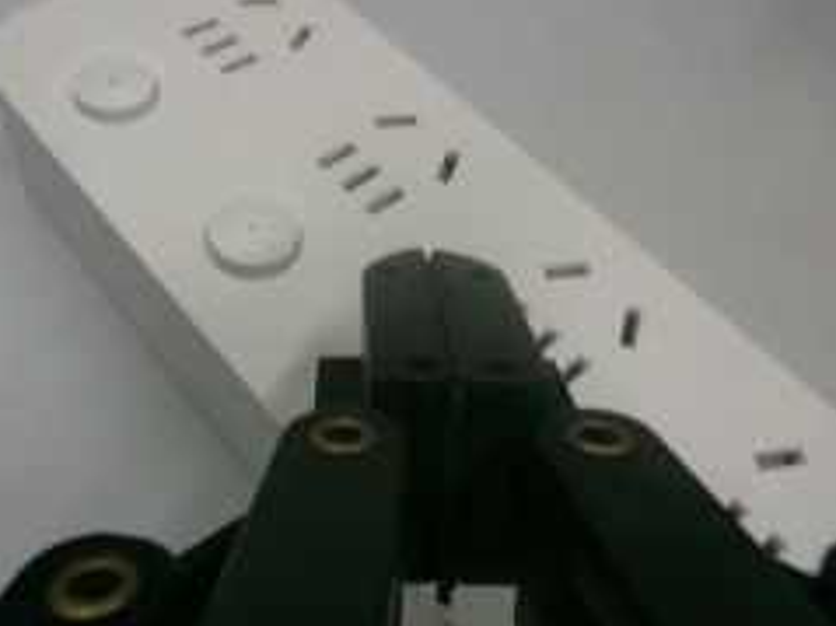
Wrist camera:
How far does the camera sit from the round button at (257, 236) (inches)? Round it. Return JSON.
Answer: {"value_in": 5}
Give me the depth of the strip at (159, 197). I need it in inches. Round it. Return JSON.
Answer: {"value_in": 5}
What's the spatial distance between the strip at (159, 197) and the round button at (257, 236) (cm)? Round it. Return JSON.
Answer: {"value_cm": 2}
